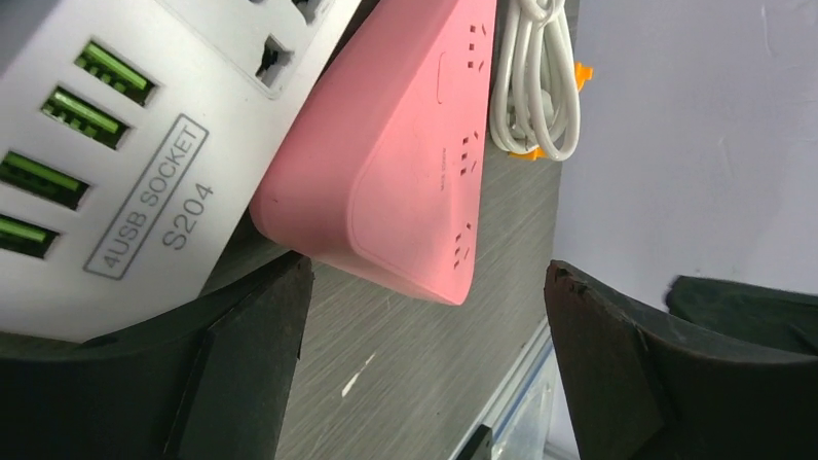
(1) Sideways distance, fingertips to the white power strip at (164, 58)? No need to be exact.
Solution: left 0.05 metres
